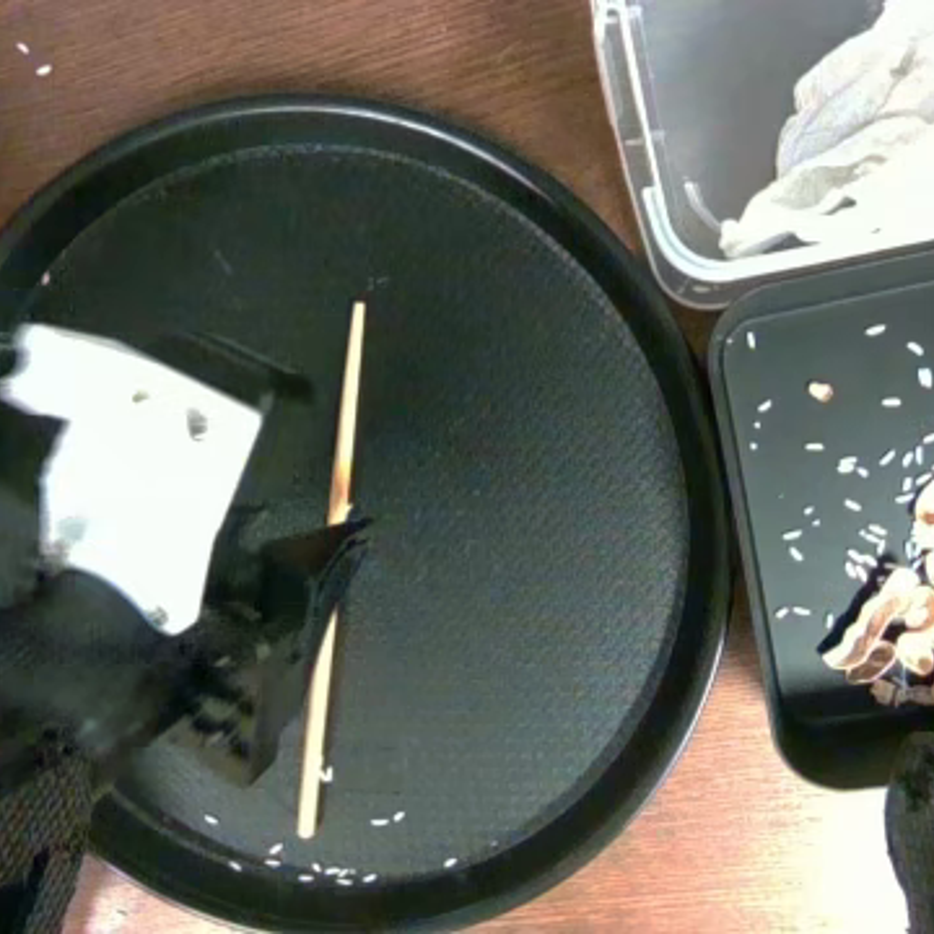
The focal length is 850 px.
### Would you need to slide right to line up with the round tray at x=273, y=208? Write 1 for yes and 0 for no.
0

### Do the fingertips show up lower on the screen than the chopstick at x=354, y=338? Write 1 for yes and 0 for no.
1.

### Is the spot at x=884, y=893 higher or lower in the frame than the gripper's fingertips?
The spot at x=884, y=893 is lower in the frame.

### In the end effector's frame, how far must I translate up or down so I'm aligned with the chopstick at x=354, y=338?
It's 3 cm down.

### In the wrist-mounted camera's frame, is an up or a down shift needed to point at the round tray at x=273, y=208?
Direction: up.

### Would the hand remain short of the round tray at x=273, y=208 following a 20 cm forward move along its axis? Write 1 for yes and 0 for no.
1

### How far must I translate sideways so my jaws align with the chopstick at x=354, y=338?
That's 6 cm left.

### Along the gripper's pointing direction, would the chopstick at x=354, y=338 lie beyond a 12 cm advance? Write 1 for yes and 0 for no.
1

